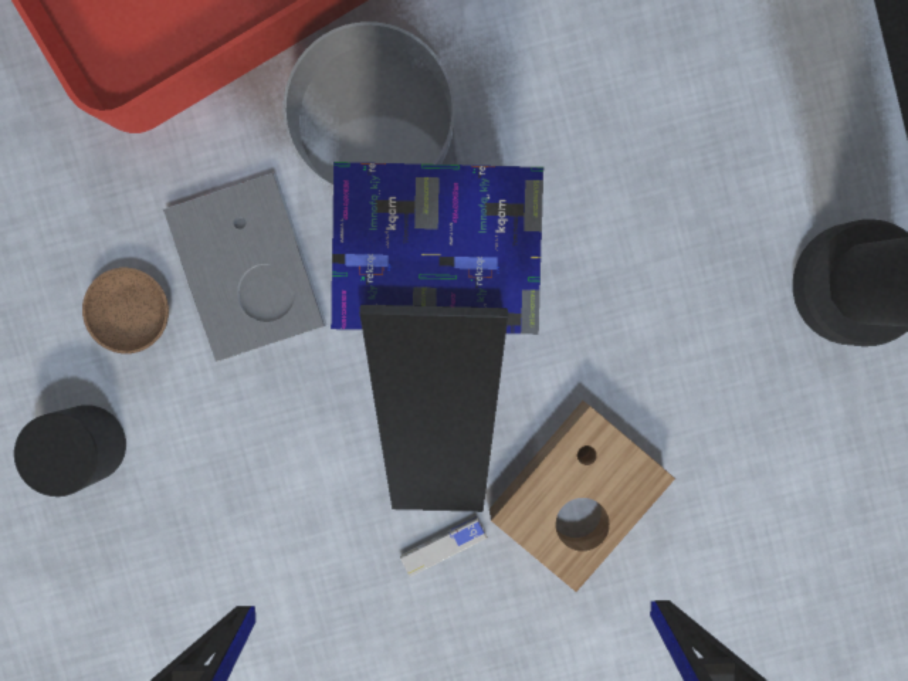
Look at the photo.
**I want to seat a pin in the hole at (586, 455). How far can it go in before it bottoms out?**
2.7 centimetres

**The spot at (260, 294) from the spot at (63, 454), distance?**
17.0 centimetres

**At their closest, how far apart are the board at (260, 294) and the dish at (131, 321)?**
1.7 centimetres

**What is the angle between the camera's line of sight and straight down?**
3°

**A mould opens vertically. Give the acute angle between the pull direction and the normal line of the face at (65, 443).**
0°

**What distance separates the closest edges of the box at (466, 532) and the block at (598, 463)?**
1.0 centimetres

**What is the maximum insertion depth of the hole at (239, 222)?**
0.7 centimetres

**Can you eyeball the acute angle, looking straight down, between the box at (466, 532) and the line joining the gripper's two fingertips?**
27°

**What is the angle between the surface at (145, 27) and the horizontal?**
0°

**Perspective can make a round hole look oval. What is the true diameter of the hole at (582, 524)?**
3.8 centimetres

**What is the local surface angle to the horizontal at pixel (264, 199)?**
0°

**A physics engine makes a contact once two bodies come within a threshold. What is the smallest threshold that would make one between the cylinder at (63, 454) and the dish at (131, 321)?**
4.6 centimetres

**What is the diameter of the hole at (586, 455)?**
1.4 centimetres

